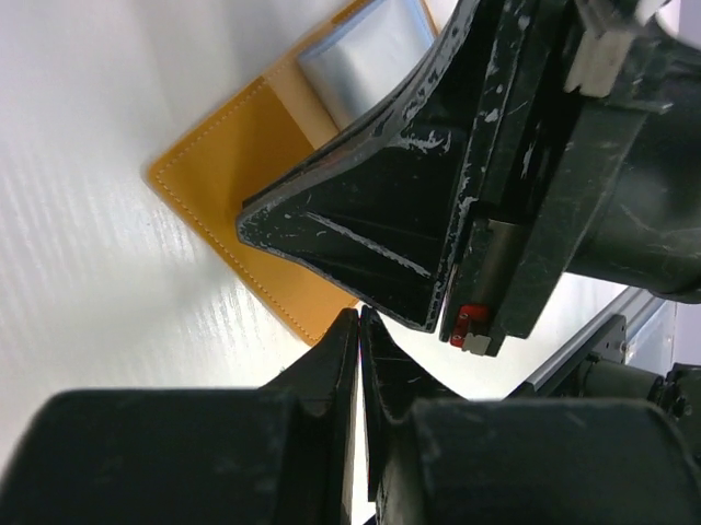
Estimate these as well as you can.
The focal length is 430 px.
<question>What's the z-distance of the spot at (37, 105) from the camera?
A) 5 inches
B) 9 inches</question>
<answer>A</answer>
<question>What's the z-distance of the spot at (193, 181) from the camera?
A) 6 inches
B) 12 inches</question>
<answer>A</answer>
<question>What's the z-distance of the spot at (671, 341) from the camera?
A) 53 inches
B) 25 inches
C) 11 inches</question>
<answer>B</answer>
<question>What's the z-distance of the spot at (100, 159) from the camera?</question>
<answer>5 inches.</answer>
